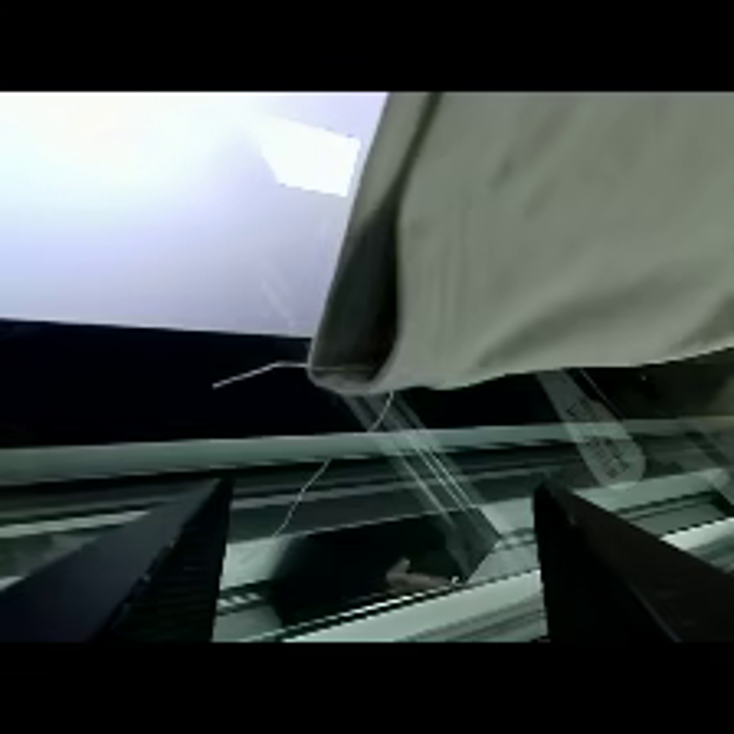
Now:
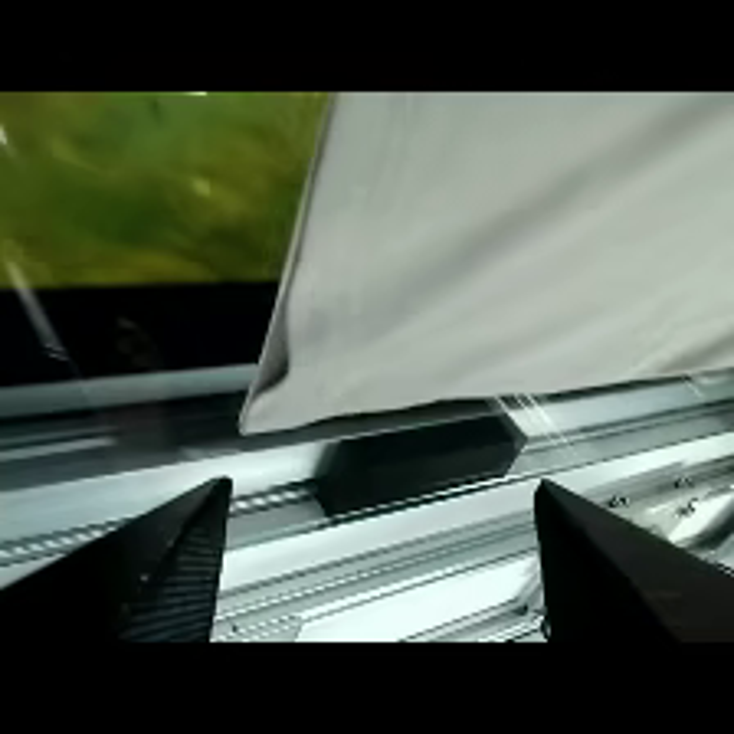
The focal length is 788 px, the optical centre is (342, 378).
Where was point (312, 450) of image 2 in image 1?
[288, 538]
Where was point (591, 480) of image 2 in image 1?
[535, 585]
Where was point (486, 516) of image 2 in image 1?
[436, 622]
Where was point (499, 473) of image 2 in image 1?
[458, 574]
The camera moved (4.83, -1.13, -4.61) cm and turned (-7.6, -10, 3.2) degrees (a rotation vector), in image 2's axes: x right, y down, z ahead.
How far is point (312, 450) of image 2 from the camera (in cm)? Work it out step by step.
Same point in image 1: (288, 538)
Lens distortion: small
With the camera's turn undone = (288, 538) rotated by (7.6, 10, -3.2) degrees = (432, 431)
Parallax in x = 432 - 312 = 120 px
Pixels from centre = 432 - 342 = 90 px
Depth = (focal length * move right - pixels from centre * move ahead) / parallax = (788 * 4.83 - 90 * (-4.61)) / 120 = (3806.04 - (-414.9)) / 120 = 4220.94 / 120 = 35.2 cm
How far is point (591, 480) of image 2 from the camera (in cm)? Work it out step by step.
Same point in image 1: (535, 585)
Lens distortion: small
With the camera's turn undone = (535, 585) rotated by (7.6, 10, -3.2) degrees = (691, 470)
Parallax in x = 691 - 591 = 100 px
Pixels from centre = 691 - 342 = 349 px
Depth = (focal length * move right - pixels from centre * move ahead) / parallax = (788 * 4.83 - 349 * (-4.61)) / 100 = (3806.04 - (-1608.89)) / 100 = 5414.93 / 100 = 54.1 cm
